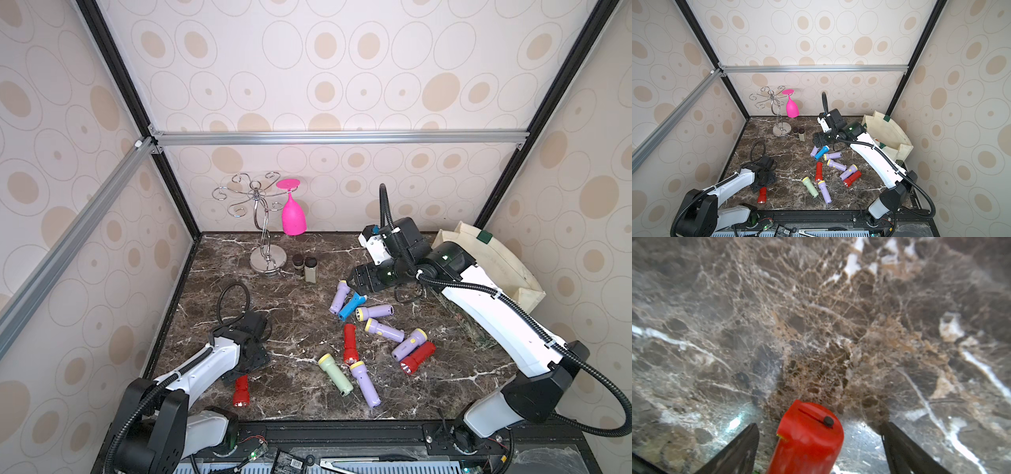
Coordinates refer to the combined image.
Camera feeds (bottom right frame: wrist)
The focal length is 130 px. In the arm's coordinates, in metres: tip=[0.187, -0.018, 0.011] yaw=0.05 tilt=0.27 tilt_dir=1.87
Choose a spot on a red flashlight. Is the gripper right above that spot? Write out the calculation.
Red flashlight: at (808, 442)
Spot straight below the gripper: (820, 430)
Error right in the picture ≈ -0.003 m
Error up in the picture ≈ 0.015 m, after correcting for the viewing angle (in raw pixels, the point is below the landing spot)
Picture right, in the arm's axes = (cos(yaw), sin(yaw)) = (cos(0.05), sin(0.05)) = (0.999, 0.050)
Picture up, in the arm's axes = (-sin(yaw), cos(yaw)) = (-0.050, 0.999)
Move = error right · picture right + error up · picture up = -0.003 · (0.999, 0.050) + 0.015 · (-0.050, 0.999) = (-0.004, 0.015) m
New position = tip + move = (0.187, -0.018) + (-0.004, 0.015) = (0.183, -0.003) m
Distance to move = √((-0.004)² + 0.015²) = 0.016 m
Lined up (within 0.02 m)? 0.016 < 0.02, so yes
